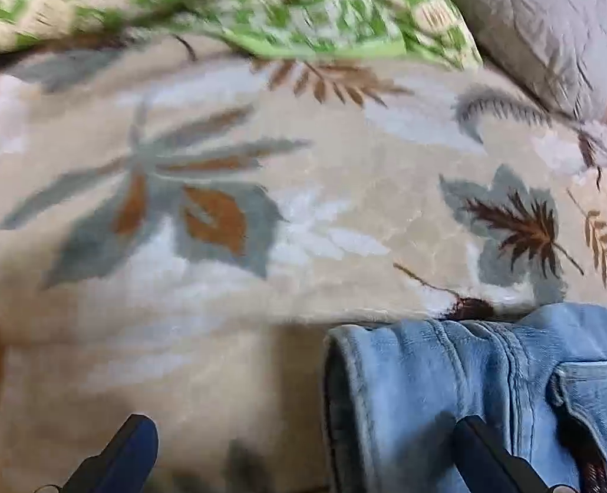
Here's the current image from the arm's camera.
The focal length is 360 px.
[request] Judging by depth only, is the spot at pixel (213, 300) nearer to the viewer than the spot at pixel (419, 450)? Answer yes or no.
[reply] no
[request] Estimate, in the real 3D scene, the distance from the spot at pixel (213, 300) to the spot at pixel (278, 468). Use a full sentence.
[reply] A straight line from the spot at pixel (213, 300) to the spot at pixel (278, 468) would be 3.0 inches long.
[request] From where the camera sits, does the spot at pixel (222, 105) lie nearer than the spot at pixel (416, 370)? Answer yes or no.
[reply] no
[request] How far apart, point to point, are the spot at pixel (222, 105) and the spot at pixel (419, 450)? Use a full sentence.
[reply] Going straight from the spot at pixel (222, 105) to the spot at pixel (419, 450) covers 8.6 inches.
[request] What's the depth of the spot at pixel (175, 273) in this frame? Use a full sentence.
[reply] Relative to the camera, the spot at pixel (175, 273) sits at a depth of 6.1 inches.
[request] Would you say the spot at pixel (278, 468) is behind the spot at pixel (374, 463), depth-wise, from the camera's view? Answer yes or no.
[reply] yes
